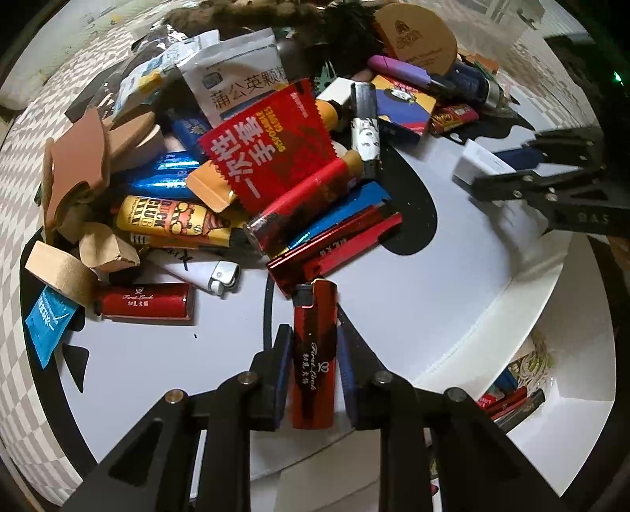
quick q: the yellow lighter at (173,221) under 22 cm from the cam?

Yes

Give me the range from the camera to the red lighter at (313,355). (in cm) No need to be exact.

It's about 11 cm away.

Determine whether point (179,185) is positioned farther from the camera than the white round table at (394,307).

No

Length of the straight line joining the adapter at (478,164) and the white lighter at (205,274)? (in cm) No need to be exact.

Roughly 20 cm in a straight line.

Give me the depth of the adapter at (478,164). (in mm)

It's roughly 137 mm from the lens.

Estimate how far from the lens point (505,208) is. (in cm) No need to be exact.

The camera is 17 cm from point (505,208).

